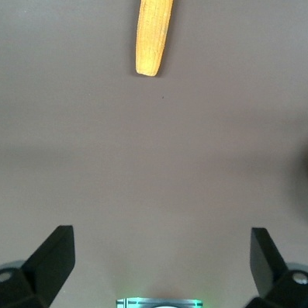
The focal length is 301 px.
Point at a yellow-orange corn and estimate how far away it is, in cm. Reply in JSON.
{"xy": [153, 25], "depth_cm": 47.8}
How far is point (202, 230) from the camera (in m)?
0.635
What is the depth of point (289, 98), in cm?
56.1
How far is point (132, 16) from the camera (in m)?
0.516
